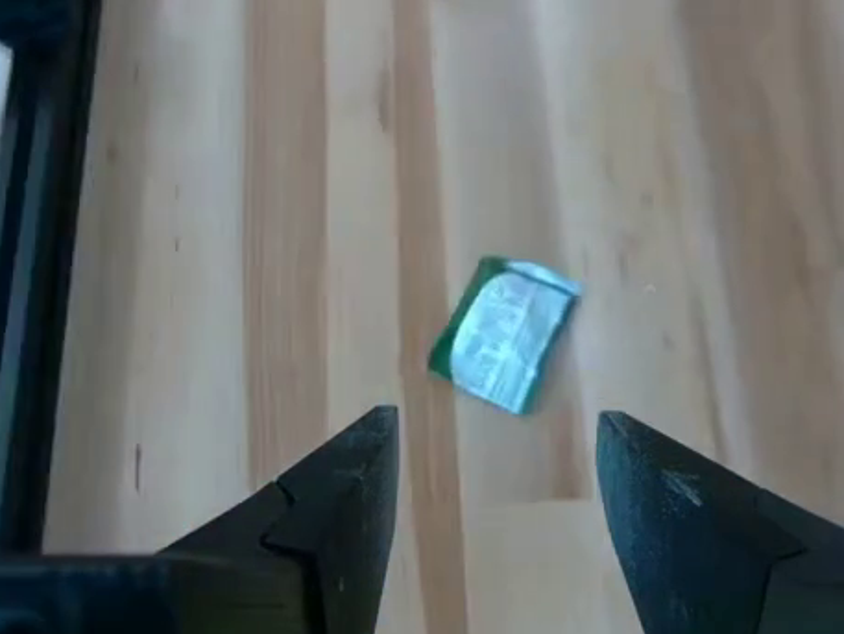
[INFO] length of the lone candy near (503, 333): 0.053 m
[INFO] width of the lone candy near (503, 333) in scene: 0.036 m
[INFO] the lone candy near (503, 333) ↔ the tabletop near (745, 204) distance: 0.103 m
[INFO] the lone candy near (503, 333) depth from viewpoint: 0.209 m
